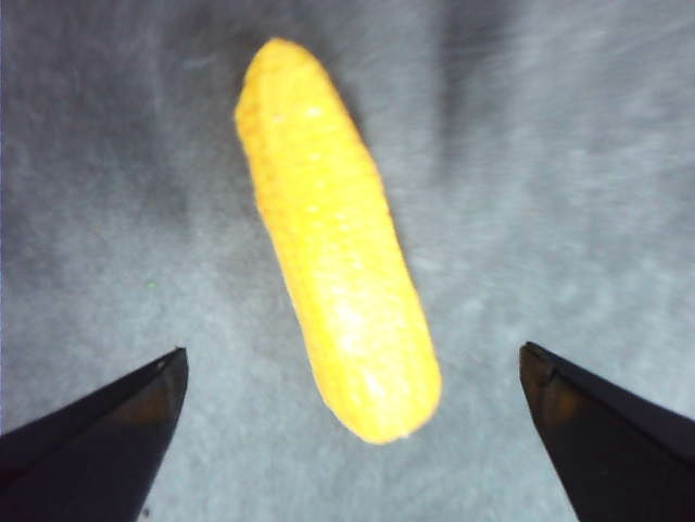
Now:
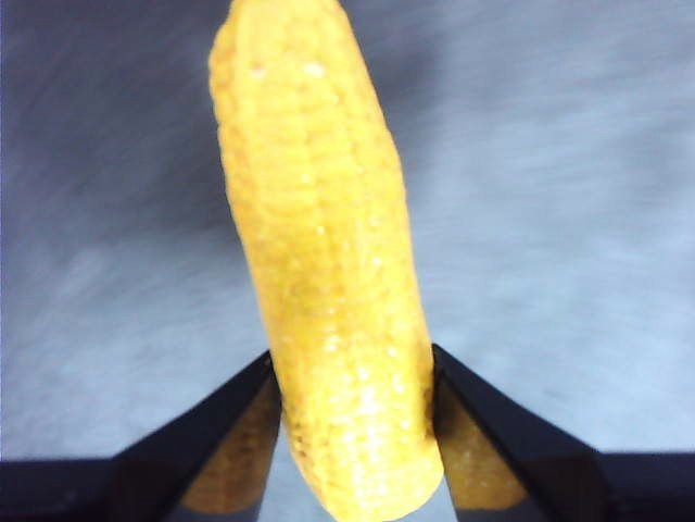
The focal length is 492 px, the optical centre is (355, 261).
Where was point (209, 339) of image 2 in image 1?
hidden
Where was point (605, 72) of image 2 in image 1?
[668, 116]
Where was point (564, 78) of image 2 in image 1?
[633, 118]
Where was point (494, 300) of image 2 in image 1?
[553, 308]
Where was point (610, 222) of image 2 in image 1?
[660, 249]
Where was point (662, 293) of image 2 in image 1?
out of view
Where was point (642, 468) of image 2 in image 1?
on the gripper
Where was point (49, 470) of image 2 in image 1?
on the gripper
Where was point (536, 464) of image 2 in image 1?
on the gripper
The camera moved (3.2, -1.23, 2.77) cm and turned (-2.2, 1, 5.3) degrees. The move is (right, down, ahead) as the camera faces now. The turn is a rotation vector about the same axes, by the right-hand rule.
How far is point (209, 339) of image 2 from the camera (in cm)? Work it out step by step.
Match in image 1: hidden, so can't triangulate
Estimated depth ≈ 16.8 cm
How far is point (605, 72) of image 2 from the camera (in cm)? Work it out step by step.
Match in image 1: (668, 116)
Lens distortion: small
Corrected for the turn = (668, 116) rotated by (2.2, -1, -5.3) degrees = (645, 69)
Disparity in x = 645 − 605 = 40 px
Pixels from centre = 645 − 355 = 290 px
Depth = (focal length × move right − pixels from centre × move ahead) ÷ disparity = (492 × 3.2 − 290 × 2.77) ÷ 40 = (1574.4 − 803.3) ÷ 40 = 771.1 ÷ 40 = 19.3 cm
